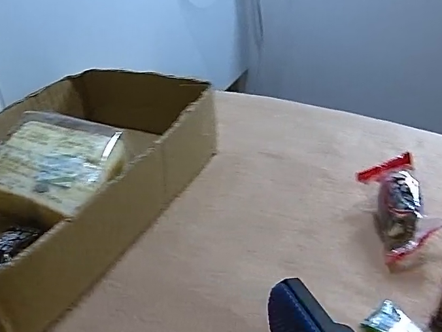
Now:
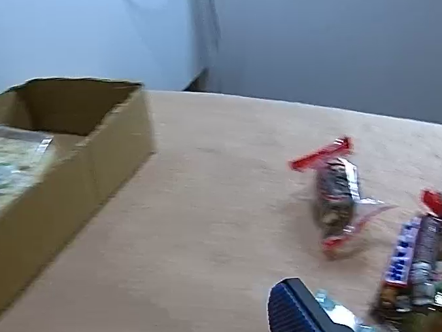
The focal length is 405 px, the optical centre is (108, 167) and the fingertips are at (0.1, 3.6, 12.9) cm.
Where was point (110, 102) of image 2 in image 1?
[183, 100]
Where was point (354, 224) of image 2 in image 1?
[416, 239]
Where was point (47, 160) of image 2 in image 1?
[117, 155]
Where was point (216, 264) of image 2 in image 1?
[288, 271]
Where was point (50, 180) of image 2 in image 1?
[126, 177]
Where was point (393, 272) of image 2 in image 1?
out of view
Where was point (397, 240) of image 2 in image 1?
out of view
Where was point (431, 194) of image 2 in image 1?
out of view
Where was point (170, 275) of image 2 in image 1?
[244, 281]
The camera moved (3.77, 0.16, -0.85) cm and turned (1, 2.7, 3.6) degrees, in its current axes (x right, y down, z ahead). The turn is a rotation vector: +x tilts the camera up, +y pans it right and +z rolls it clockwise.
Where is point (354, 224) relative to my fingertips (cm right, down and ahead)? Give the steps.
In image 1: (416, 239)
Lens distortion: too large to triangulate
Depth by eye ≈ 22.3 cm
Right of the camera ≈ 15.7 cm
Down from the camera ≈ 3.6 cm
From the fingertips = (right, down, depth) − fingertips = (15.7, 3.6, 22.3) − (0.1, 3.6, 12.9) = (15.6, 0.0, 9.4) cm
Between the fingers? no
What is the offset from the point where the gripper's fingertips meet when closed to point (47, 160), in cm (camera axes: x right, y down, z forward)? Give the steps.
In image 1: (117, 155)
Lens distortion: small
Corrected for the turn = (117, 155) rotated by (-1, -2.7, -3.6) degrees = (97, 162)
Shift in x = 97 − 47 = 50 px
Pixels from centre = 97 − 108 = -11 px
Depth = (focal length × move right − pixels from centre × move ahead) ÷ shift = (405 × 3.77 − (-11) × (-0.85)) ÷ 50 = (1526.85 − 9.35) ÷ 50 = 1517.5 ÷ 50 = 30.4 cm
Right of the camera = (x − centre x) × depth ÷ focal length = (47 − 108) × 30.4 ÷ 405 = -4.6 cm
Down from the camera = (y − centre y) × depth ÷ focal length = (160 − 167) × 30.4 ÷ 405 = -0.5 cm
From the fingertips = (right, down, depth) − fingertips = (-4.6, -0.5, 30.4) − (0.1, 3.6, 12.9) = (-4.7, -4.1, 17.5) cm
Between the fingers? no
